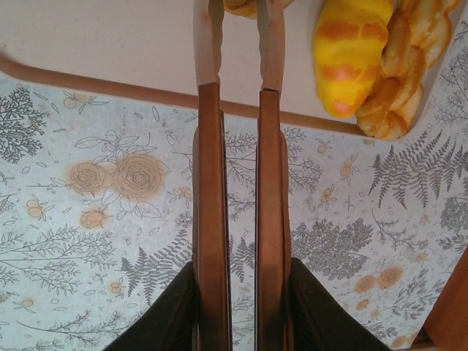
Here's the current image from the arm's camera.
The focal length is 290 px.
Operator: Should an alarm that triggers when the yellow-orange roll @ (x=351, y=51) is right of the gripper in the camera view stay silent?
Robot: no
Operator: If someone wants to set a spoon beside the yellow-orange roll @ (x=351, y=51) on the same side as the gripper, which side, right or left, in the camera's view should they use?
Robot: left
